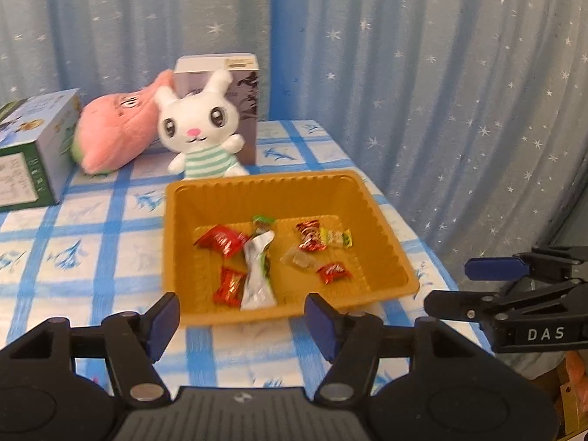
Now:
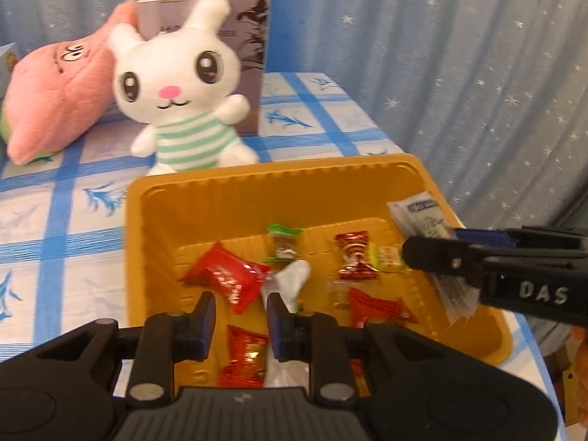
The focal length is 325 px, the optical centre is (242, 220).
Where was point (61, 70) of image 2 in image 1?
[120, 113]
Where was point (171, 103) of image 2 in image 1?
[195, 138]
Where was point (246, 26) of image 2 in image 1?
[244, 89]
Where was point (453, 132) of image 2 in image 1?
[432, 164]
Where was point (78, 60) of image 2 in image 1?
[133, 108]
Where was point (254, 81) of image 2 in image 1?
[250, 126]
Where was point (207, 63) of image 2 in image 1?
[217, 114]
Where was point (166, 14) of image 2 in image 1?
[193, 81]
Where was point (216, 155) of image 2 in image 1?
[222, 173]
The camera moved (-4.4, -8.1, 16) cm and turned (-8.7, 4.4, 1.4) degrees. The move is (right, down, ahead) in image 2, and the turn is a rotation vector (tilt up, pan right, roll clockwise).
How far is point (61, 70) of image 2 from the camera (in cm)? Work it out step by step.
Same point in image 1: (120, 113)
Lens distortion: too large to triangulate
Depth by eye ≈ 31.1 cm
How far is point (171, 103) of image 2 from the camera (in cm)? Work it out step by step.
Same point in image 1: (195, 138)
Lens distortion: too large to triangulate
Depth by eye ≈ 27.1 cm
